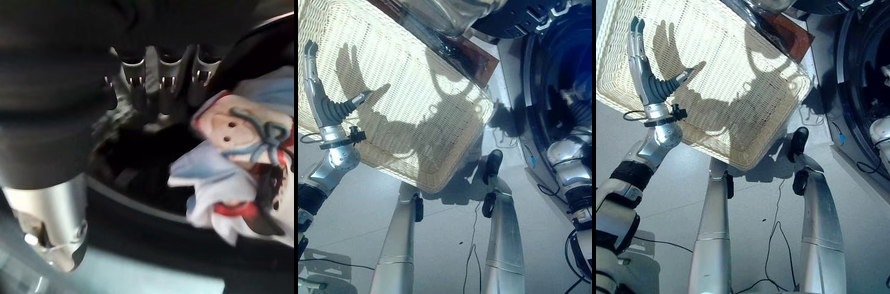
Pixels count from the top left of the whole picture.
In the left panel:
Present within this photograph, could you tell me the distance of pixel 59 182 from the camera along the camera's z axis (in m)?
0.071

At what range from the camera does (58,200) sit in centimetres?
7.3

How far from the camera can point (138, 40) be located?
6.8 cm

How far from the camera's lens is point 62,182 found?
7.1 cm

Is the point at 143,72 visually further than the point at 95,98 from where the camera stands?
Yes

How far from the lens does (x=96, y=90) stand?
0.063 m

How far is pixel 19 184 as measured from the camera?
66mm

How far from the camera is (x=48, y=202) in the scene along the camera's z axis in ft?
0.233

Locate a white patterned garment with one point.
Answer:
(250, 178)

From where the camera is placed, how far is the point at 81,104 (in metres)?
0.061

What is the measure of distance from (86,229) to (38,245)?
2.0 cm

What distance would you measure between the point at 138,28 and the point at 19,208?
0.252 feet

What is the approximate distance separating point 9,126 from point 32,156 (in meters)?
0.012

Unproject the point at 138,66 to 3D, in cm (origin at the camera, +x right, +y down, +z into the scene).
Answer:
(-0.5, -4.6, 11.5)

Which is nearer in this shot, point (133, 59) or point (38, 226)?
point (38, 226)

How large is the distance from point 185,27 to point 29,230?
0.095 meters

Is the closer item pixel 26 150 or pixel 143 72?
pixel 26 150

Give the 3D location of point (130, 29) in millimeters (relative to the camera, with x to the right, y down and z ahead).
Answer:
(-5, -37, 64)
